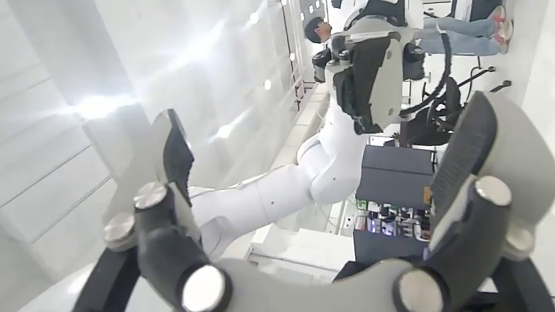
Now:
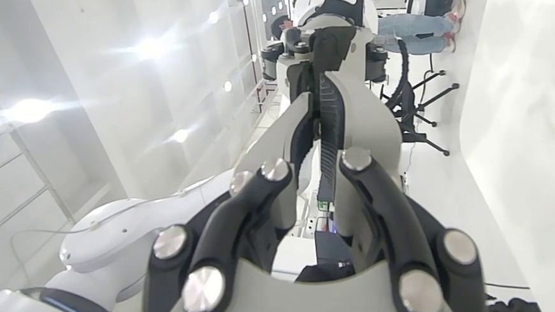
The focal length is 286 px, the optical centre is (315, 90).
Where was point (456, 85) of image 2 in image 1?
[508, 82]
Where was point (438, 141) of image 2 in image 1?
hidden
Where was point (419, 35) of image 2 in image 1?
[466, 29]
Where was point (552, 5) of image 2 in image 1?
out of view
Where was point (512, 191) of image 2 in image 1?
out of view
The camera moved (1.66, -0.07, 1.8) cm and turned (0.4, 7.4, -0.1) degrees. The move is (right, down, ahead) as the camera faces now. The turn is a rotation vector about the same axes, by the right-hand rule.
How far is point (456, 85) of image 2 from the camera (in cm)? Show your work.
Match in image 1: (508, 82)
Lens distortion: small
With the camera's turn undone = (508, 82) rotated by (-0.4, -7.4, 0.1) degrees = (458, 85)
Shift in x = 458 - 456 = 2 px, too small to triangulate
Depth: about 239.0 cm
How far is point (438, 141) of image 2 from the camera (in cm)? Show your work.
Match in image 1: hidden, so can't triangulate
Depth: about 283.7 cm
